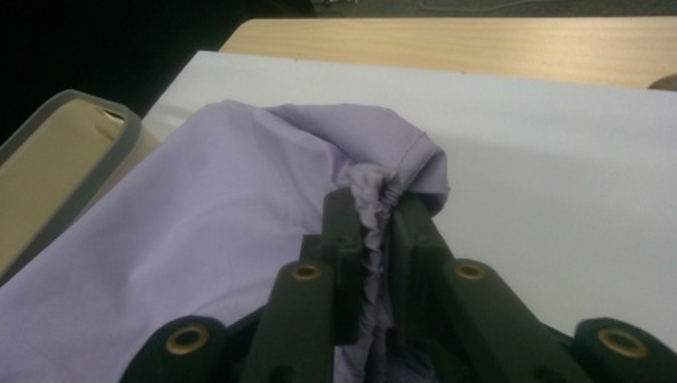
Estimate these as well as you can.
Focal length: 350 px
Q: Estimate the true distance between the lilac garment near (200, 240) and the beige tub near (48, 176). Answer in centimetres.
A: I'd say 37.7 centimetres.
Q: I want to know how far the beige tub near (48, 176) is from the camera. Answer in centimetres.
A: Looks like 41.2 centimetres.
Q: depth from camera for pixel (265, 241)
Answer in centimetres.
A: 15.2 centimetres.
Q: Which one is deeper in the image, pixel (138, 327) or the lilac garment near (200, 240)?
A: The lilac garment near (200, 240), by depth.
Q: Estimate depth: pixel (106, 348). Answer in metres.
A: 0.136 metres, roughly.
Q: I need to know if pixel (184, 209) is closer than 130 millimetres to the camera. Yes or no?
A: No
